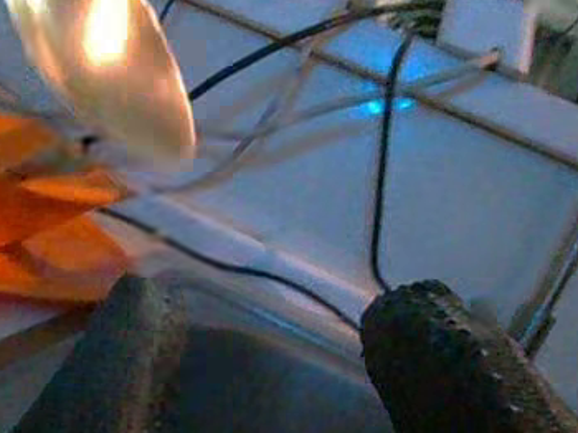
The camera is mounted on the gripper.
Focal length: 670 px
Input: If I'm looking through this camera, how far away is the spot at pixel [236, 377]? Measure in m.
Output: The camera is 0.471 metres from the spot at pixel [236, 377].
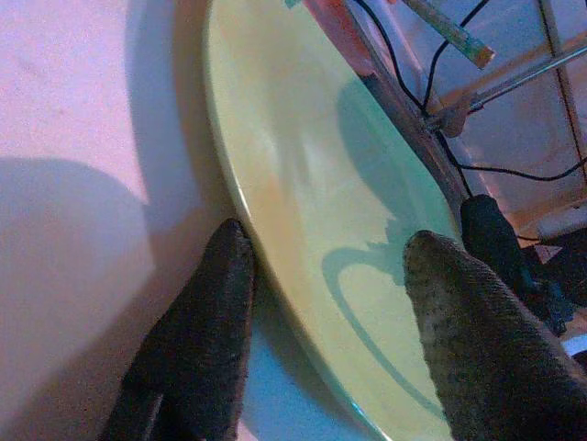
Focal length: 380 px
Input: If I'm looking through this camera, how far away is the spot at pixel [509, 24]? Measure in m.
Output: The camera is 0.502 metres from the spot at pixel [509, 24].
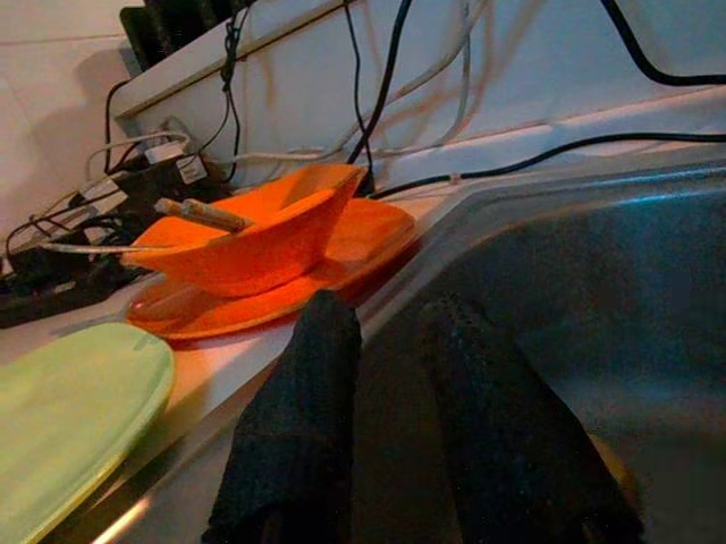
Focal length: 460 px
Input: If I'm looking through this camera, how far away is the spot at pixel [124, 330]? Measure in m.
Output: The camera is 0.292 metres from the spot at pixel [124, 330].
